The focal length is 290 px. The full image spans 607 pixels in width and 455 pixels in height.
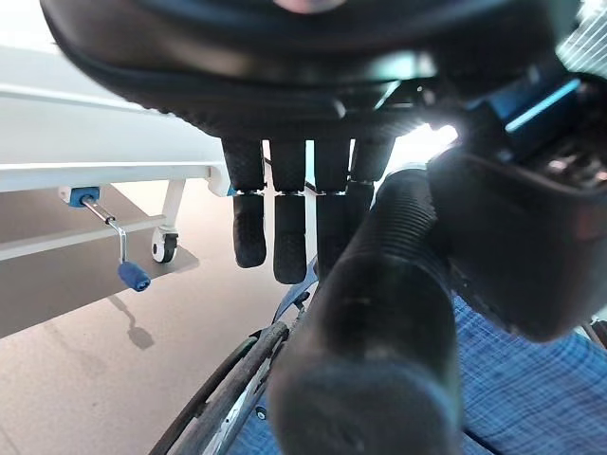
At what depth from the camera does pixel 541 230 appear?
0.165 feet

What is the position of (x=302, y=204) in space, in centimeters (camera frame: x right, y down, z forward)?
(-0.7, -1.6, 13.5)

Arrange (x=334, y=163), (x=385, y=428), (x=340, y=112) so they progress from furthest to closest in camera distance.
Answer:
(x=334, y=163), (x=340, y=112), (x=385, y=428)

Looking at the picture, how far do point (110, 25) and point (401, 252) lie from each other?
6.6 cm

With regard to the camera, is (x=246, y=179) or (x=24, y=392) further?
(x=24, y=392)

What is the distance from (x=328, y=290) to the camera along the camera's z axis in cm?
6.2

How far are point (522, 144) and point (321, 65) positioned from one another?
1.53 inches

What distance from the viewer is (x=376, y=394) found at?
0.141ft

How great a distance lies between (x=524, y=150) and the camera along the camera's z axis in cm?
5.2

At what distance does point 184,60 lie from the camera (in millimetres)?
50

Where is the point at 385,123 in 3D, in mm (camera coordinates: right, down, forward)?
(17, -28, 71)

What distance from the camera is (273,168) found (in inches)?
4.92

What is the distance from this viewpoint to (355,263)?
0.064 metres

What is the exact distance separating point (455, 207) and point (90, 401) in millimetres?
818

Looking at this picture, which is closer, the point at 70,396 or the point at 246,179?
the point at 246,179

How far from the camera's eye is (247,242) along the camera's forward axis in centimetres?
13.3

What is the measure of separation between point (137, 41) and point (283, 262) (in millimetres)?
96

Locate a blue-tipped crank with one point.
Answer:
[134, 275]
